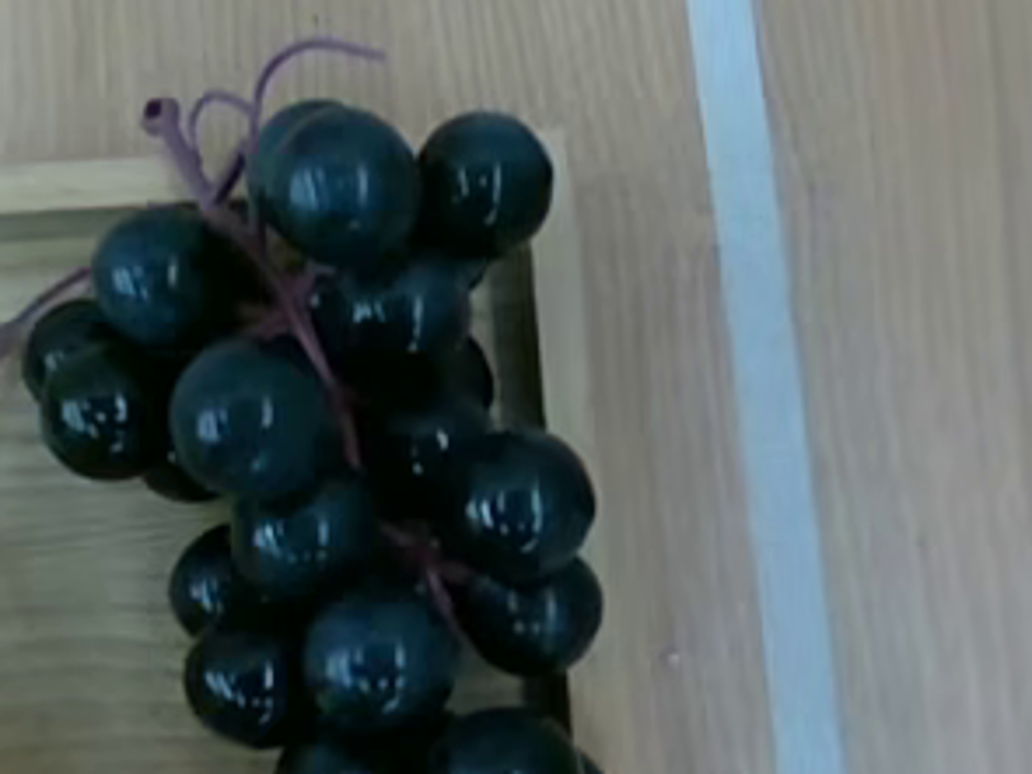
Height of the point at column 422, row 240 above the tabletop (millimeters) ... 53
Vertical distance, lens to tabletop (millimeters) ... 241
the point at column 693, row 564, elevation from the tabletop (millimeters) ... 0
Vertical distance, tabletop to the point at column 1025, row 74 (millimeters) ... 0
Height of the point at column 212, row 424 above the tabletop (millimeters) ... 68
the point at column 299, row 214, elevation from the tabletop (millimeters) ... 66
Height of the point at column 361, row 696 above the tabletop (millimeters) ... 59
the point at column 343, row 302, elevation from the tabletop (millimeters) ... 52
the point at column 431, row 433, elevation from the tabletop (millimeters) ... 44
